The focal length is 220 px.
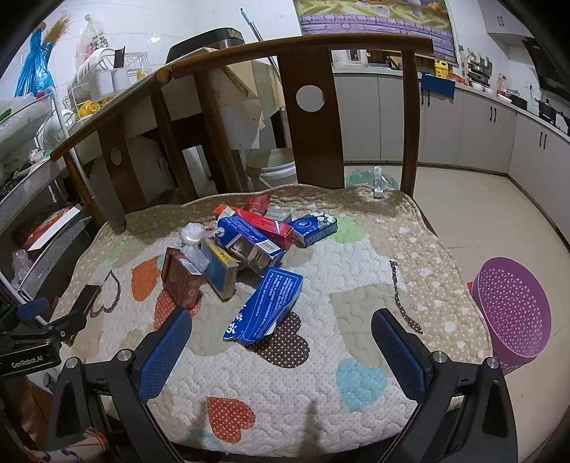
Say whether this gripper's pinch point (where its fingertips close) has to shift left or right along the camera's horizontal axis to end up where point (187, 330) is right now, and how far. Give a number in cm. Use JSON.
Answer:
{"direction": "left", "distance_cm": 5.0}

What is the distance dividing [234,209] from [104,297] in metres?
0.332

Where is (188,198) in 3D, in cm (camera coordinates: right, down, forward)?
(-19.4, -9.9, 42.4)

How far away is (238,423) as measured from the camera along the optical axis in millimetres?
174

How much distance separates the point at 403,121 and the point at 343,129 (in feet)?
1.526

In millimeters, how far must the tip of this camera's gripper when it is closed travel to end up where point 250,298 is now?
135

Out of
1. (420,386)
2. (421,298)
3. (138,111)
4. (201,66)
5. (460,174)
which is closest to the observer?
(420,386)

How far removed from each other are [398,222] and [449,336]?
0.730 feet

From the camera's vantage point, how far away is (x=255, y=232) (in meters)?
0.314

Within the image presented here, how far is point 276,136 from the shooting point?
1.060 meters

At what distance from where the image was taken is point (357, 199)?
42.1 centimetres

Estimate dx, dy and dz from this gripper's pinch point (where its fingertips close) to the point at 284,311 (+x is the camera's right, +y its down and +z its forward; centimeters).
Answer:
(0.3, 3.7, 10.8)

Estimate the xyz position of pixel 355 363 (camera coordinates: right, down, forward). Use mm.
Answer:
(78, 123, 195)

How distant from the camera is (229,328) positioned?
24.9cm

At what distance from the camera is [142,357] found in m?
0.063

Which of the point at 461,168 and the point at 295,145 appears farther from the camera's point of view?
the point at 461,168

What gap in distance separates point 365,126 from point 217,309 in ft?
5.068

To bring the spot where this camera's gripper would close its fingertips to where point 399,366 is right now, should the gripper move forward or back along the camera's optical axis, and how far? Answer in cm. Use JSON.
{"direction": "back", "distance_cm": 5.8}

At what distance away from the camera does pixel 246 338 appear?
0.229 metres

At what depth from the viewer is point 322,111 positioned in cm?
32.3

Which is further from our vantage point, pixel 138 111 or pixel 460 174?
pixel 460 174

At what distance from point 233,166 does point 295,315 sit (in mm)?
302

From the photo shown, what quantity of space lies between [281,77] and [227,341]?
417mm

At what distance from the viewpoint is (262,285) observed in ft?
0.852

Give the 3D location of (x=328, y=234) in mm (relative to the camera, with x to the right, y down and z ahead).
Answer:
(79, -18, 356)

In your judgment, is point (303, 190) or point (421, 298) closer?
point (421, 298)

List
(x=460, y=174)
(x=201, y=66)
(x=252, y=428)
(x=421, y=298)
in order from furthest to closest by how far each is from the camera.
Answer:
1. (x=460, y=174)
2. (x=201, y=66)
3. (x=421, y=298)
4. (x=252, y=428)
